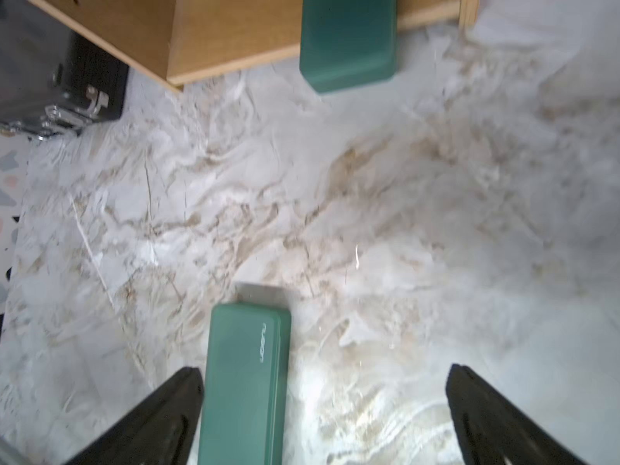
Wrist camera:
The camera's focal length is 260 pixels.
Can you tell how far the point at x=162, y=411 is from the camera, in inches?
Maybe 3.1 in.
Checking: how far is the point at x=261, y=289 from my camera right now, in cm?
About 24.8 cm from the camera.
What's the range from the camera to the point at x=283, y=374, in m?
Approximately 0.212 m.
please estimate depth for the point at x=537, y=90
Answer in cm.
About 16.4 cm from the camera.
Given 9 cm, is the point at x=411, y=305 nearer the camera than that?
Nope.
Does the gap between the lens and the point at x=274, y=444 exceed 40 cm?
Nope.
